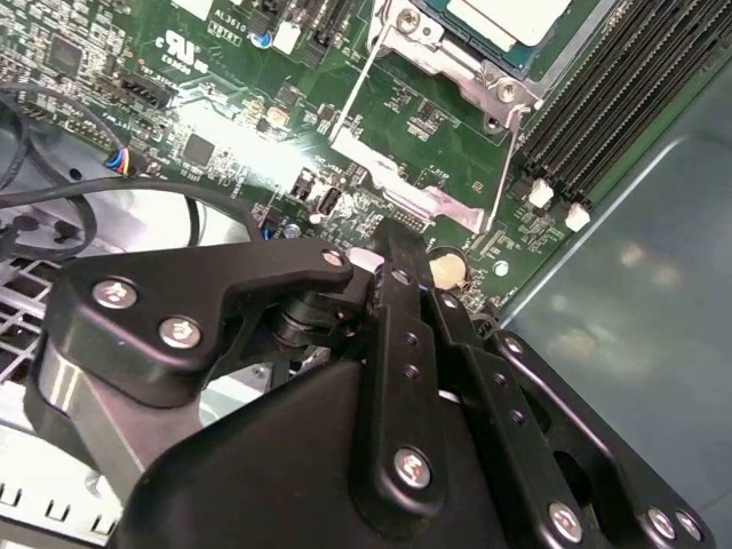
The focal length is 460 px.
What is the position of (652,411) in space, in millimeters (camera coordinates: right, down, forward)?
(156, 76, 243)

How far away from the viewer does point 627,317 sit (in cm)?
20.8

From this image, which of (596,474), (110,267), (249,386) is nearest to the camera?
(110,267)

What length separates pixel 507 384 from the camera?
9.6 cm

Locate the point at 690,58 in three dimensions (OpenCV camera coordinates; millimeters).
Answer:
(125, -82, 172)

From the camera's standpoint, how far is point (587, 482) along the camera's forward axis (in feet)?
0.319

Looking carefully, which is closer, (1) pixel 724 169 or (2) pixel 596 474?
(2) pixel 596 474

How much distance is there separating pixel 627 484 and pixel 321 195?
0.475ft

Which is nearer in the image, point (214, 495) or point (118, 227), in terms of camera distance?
point (214, 495)

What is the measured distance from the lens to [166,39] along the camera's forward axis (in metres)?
0.172

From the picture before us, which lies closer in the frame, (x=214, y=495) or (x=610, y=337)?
(x=214, y=495)

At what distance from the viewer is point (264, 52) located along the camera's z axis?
174 millimetres

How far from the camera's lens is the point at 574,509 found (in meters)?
0.070

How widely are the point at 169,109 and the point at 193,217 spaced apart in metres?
0.050

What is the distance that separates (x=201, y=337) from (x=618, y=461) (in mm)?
86

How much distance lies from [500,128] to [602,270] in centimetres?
7.3

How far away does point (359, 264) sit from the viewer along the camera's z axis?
0.137 m

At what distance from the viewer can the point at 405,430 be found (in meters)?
0.070

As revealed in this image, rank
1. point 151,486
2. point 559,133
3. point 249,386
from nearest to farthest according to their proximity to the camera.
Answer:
point 151,486, point 249,386, point 559,133

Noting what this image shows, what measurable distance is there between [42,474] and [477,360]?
176 millimetres

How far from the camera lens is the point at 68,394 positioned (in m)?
0.071

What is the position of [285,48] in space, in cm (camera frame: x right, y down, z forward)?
(-2.8, -7.8, 15.7)

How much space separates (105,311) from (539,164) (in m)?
0.174
